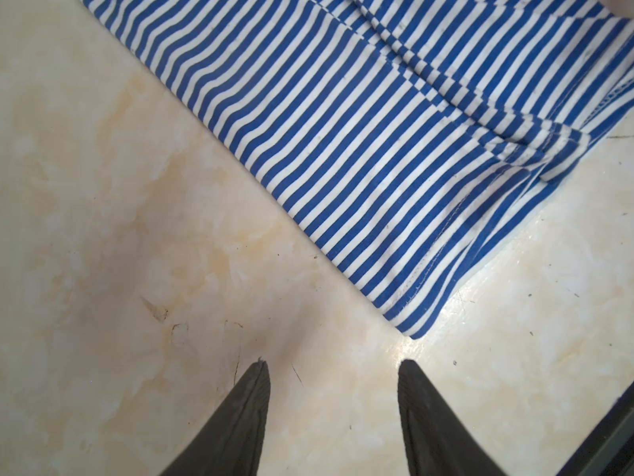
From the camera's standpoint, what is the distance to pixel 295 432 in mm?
171

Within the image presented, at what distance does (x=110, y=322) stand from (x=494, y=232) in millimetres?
250

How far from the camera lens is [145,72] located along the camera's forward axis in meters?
0.177

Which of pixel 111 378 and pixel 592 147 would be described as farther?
pixel 111 378

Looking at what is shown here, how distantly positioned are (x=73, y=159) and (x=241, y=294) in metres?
0.141

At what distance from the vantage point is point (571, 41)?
0.145 m

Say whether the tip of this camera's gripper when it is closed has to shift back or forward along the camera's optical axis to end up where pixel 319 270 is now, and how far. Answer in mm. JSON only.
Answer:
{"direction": "forward", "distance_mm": 73}

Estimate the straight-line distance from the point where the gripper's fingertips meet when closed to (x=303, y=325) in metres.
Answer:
0.075

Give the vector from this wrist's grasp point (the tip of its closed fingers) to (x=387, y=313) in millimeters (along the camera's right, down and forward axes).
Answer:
(39, -6, 64)

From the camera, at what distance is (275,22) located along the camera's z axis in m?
0.165

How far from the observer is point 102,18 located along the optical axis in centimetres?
17.8

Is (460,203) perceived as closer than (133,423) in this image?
Yes

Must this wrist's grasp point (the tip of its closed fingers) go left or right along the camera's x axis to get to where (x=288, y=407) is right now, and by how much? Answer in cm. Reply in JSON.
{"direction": "left", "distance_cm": 2.1}

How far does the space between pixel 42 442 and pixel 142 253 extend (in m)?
0.136

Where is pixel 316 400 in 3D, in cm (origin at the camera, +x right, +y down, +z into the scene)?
(0.0, 9.4, 17.0)

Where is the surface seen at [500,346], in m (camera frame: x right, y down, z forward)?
(0.111, 0.061, 0.158)

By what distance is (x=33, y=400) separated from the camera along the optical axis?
0.621 feet

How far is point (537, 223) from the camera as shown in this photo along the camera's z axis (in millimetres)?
154

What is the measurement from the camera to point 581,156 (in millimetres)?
144

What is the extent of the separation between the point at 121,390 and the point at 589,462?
29.1cm

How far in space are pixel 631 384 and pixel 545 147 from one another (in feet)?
0.464

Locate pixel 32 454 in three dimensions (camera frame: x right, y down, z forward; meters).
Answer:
(-0.188, 0.134, 0.190)

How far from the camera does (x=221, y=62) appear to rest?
0.551ft

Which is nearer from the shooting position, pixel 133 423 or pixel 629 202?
pixel 629 202

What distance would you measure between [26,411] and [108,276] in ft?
0.332
